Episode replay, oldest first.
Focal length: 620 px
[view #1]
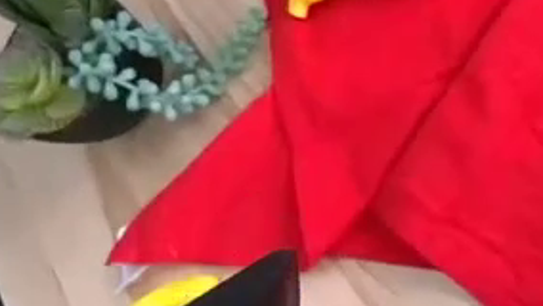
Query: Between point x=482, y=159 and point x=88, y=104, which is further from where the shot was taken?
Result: point x=88, y=104
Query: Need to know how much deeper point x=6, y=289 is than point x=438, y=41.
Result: 15.8 cm
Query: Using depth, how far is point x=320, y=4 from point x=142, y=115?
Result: 14.0 cm
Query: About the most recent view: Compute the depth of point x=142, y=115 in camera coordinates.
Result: 42.9 cm
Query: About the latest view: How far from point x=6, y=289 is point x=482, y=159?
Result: 35.3 cm
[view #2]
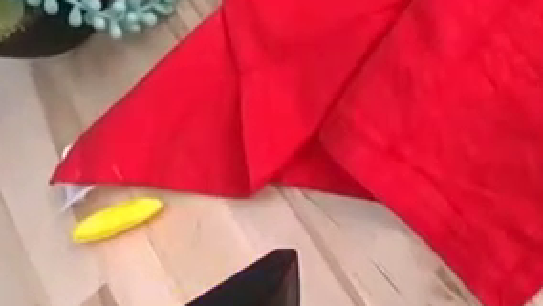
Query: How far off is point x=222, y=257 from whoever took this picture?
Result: 35.4 cm
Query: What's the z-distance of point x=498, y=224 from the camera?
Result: 27.6 cm
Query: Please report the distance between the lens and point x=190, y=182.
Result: 36.8 cm
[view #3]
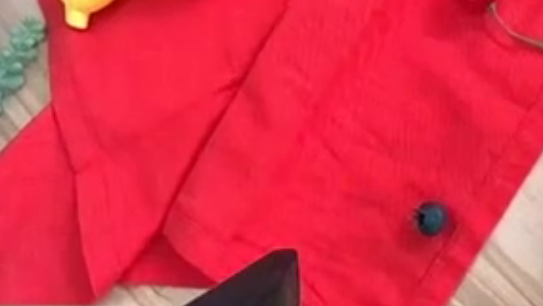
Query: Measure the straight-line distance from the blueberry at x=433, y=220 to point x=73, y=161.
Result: 19.5 cm
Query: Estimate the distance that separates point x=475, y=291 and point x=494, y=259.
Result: 1.7 cm
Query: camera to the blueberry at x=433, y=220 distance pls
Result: 26.1 cm
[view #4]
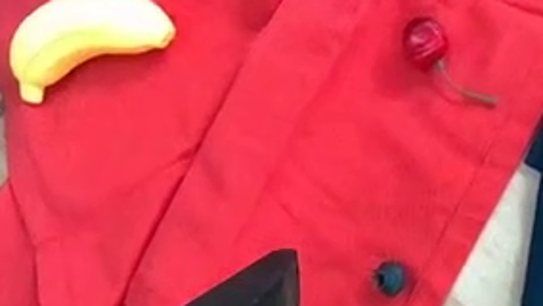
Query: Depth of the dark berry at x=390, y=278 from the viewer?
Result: 26.7 cm
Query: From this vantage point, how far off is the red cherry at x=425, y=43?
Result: 28.2 cm
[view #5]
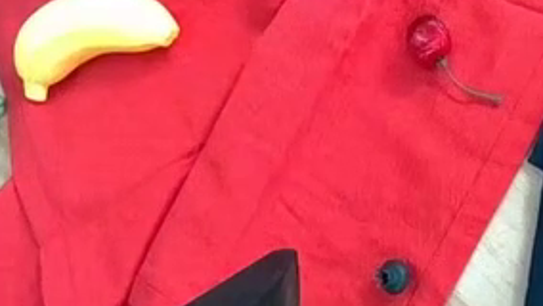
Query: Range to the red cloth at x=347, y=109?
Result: 29.6 cm
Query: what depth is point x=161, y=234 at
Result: 31.6 cm
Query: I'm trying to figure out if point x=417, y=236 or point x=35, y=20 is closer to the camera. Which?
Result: point x=417, y=236
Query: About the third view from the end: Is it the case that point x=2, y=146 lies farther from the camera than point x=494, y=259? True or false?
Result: true
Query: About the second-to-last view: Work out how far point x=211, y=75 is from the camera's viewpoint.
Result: 33.1 cm
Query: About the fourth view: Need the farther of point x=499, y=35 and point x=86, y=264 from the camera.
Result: point x=86, y=264
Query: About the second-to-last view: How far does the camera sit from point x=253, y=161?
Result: 30.0 cm
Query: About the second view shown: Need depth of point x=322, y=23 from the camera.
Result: 33.0 cm
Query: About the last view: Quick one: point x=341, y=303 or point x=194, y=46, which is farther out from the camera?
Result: point x=194, y=46
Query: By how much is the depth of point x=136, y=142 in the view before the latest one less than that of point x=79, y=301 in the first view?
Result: 9.5 cm
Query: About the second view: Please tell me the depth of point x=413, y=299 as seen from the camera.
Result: 29.3 cm
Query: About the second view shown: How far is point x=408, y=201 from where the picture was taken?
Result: 29.6 cm
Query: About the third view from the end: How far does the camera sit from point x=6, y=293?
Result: 35.6 cm
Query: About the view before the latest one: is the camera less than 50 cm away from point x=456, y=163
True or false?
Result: true
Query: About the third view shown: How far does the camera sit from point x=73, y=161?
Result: 35.1 cm
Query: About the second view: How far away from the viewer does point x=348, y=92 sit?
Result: 31.1 cm
